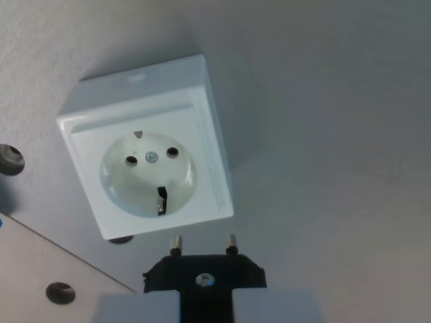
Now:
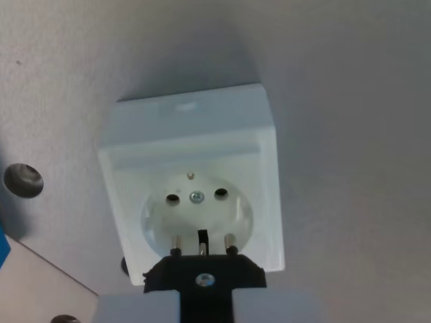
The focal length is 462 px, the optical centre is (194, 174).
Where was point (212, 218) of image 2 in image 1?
[167, 175]
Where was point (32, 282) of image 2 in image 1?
[25, 253]
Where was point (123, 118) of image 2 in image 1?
[81, 93]
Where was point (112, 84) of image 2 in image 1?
[73, 66]
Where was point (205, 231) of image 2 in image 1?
[164, 188]
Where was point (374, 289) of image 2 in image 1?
[333, 236]
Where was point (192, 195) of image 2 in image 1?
[148, 156]
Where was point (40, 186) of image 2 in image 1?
[22, 164]
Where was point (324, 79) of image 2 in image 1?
[258, 45]
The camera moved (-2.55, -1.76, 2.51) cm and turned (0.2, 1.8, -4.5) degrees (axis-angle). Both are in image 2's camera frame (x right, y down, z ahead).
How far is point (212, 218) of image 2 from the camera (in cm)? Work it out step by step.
In image 1: (167, 175)
Lens distortion: small
Without the rotation = (167, 175) rotated by (-0.2, -1.8, 4.5) degrees = (152, 174)
Shift in x = 152 − 212 = -60 px
Pixels from centre = 152 − 194 = -42 px
Depth = (focal length × move right − pixels from centre × move ahead) ÷ shift = (462 × (-2.55) − (-42) × 2.51) ÷ (-60) = (-1178.1 − (-105.42)) ÷ (-60) = -1072.68 ÷ (-60) = 17.9 cm
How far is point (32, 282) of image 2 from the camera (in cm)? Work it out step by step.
In image 1: (25, 253)
Lens distortion: small
Without the rotation = (25, 253) rotated by (-0.2, -1.8, 4.5) degrees = (2, 241)
Shift in y = 241 − 282 = -41 px
Pixels from centre = 241 − 174 = 67 px
Depth = (focal length × move down − pixels from centre × move ahead) ÷ shift = (462 × (-1.76) − 67 × 2.51) ÷ (-41) = (-813.12 − 168.17) ÷ (-41) = -981.29 ÷ (-41) = 23.9 cm
